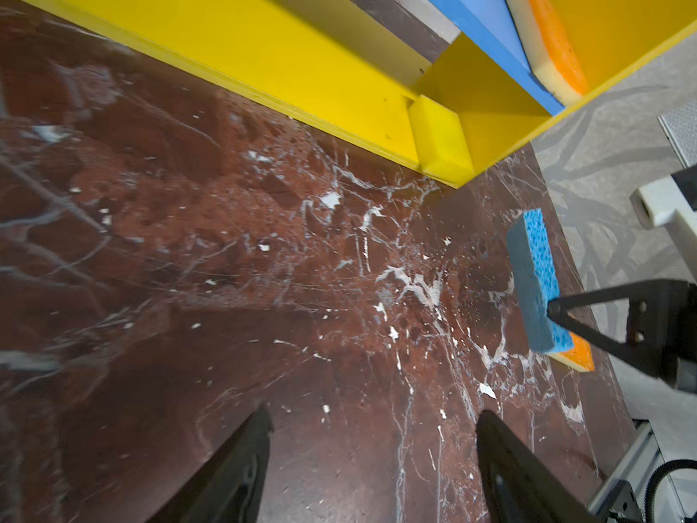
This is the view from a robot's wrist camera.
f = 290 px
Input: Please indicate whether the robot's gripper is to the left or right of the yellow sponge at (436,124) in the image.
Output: Left
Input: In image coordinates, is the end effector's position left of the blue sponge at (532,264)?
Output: Yes
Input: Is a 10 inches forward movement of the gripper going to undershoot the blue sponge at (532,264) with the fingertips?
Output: No
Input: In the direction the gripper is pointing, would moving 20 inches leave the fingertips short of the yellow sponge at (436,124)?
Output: No
